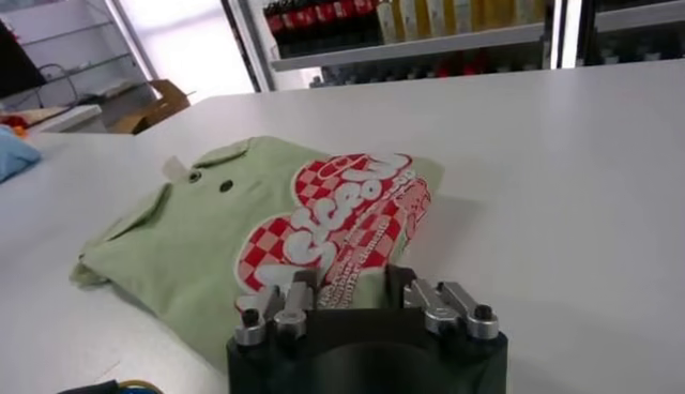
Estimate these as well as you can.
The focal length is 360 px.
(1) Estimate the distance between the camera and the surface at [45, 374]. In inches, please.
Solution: Looks like 9.7 inches.
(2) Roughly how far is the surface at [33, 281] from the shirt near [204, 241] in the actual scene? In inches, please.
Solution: Close to 8.3 inches.
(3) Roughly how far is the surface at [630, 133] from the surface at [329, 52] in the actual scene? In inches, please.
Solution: approx 40.0 inches
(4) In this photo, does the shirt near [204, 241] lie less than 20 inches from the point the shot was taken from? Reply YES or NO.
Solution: YES.
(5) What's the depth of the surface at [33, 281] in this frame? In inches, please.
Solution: Looks like 13.8 inches.
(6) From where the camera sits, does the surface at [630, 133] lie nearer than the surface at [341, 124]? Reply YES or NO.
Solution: YES.
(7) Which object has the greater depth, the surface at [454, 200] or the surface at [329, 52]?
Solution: The farther one is the surface at [329, 52].
